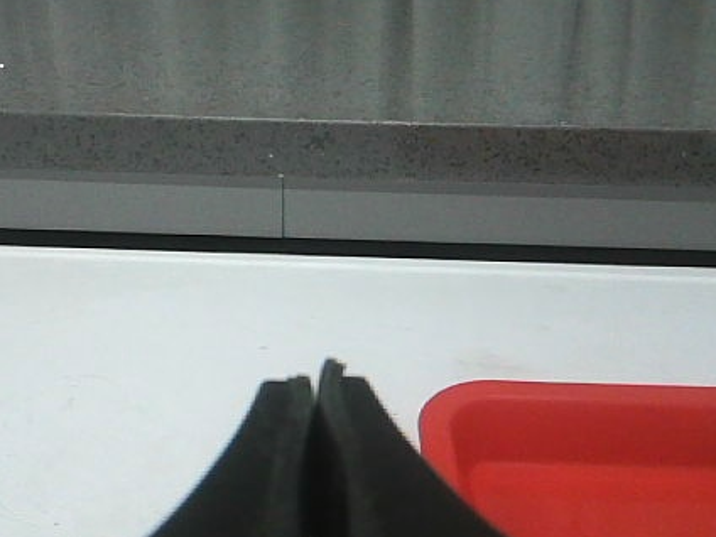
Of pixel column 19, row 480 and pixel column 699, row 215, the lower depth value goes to pixel column 19, row 480.
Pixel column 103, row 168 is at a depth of 53.8 centimeters.
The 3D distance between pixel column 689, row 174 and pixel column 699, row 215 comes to 3.9 centimeters.
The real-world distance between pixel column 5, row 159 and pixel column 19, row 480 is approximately 25.2 centimeters.
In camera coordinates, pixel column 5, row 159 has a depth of 53.6 centimeters.
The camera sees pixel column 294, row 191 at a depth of 55.3 centimeters.
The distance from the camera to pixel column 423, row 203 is 55.8 centimeters.
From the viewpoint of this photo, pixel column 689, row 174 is 53.3 centimeters away.
